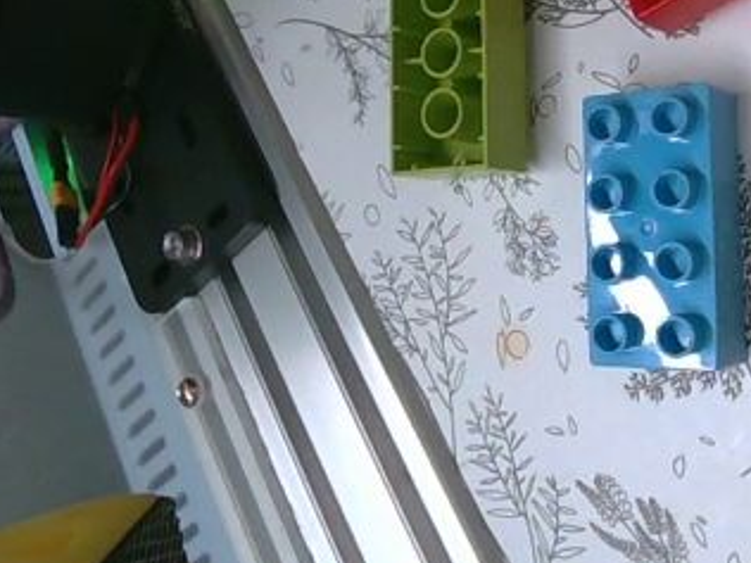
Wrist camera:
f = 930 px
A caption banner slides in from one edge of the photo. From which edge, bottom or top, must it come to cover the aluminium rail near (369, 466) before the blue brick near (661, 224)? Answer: Bottom
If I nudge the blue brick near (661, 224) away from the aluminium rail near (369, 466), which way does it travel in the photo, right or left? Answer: Right
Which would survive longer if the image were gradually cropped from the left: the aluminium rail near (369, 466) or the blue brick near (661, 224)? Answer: The blue brick
